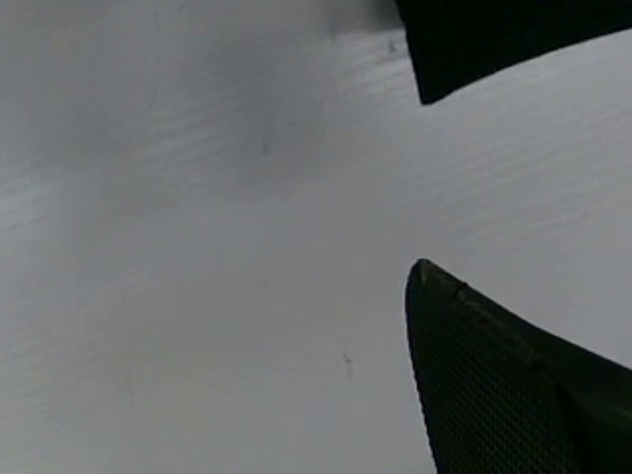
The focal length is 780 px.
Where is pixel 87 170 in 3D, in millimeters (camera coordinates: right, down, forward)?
(-69, -20, 228)

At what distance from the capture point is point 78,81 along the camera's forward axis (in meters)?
0.213

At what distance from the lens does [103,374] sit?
0.272m

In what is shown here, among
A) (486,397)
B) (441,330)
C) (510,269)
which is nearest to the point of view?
(486,397)

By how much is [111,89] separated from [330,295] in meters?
0.115

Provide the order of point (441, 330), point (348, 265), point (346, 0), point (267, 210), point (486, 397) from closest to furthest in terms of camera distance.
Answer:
point (486, 397), point (441, 330), point (346, 0), point (267, 210), point (348, 265)

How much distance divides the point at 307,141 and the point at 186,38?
5.4cm

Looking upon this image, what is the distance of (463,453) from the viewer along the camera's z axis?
0.120 metres

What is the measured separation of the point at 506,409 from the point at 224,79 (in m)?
0.152

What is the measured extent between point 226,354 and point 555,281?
0.449 ft

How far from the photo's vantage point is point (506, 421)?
0.102 metres

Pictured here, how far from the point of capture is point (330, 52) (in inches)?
9.32

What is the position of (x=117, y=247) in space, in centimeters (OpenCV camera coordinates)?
(-6.4, 0.4, 24.7)

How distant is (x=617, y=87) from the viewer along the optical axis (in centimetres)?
28.4

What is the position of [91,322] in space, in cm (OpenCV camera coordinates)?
(-7.6, 2.9, 25.9)

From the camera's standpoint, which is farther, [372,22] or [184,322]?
[184,322]

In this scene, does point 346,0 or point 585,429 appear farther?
point 346,0

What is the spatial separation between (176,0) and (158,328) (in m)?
0.116

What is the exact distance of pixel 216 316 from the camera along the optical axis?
276mm

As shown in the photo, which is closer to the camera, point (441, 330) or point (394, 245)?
point (441, 330)

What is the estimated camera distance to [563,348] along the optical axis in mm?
105

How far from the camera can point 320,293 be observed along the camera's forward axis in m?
0.288

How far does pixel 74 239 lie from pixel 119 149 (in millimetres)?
34
